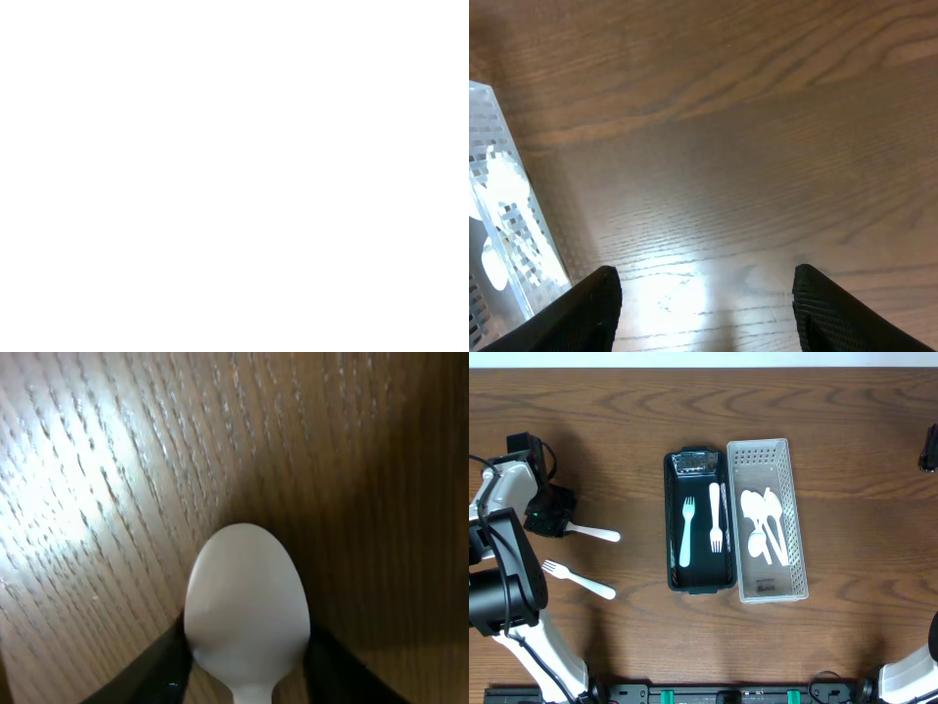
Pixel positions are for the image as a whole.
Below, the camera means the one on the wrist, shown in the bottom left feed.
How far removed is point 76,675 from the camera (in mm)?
105

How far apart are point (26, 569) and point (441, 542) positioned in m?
0.111

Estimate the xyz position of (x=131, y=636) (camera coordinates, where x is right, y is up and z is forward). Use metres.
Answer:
(-0.031, -0.033, 0.097)

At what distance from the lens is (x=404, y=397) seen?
2.59 inches

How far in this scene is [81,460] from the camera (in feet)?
0.242

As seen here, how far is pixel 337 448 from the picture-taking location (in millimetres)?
71

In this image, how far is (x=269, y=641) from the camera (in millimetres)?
82

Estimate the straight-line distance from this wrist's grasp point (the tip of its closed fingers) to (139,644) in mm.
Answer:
31

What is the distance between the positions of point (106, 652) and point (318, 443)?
0.290 feet

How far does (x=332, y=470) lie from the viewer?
73mm

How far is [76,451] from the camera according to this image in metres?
0.073

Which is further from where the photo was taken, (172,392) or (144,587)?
(144,587)

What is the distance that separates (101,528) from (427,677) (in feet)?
0.365

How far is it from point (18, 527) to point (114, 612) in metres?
0.034

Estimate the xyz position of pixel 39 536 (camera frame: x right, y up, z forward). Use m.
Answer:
(-0.050, -0.002, 0.083)

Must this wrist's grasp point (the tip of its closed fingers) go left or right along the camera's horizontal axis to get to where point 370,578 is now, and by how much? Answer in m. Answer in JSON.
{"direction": "right", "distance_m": 0.036}

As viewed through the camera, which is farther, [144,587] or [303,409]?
[144,587]

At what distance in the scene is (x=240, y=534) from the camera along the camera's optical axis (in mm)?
79

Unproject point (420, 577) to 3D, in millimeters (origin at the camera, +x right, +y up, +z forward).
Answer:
(51, -14, 85)

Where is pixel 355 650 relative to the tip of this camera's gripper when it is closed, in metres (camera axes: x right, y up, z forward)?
(0.036, -0.005, 0.002)

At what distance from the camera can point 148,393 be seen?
0.220 feet

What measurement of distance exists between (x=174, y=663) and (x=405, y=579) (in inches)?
2.60

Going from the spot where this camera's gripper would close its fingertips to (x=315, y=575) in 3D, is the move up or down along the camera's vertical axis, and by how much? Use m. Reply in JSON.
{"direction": "up", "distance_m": 0.021}
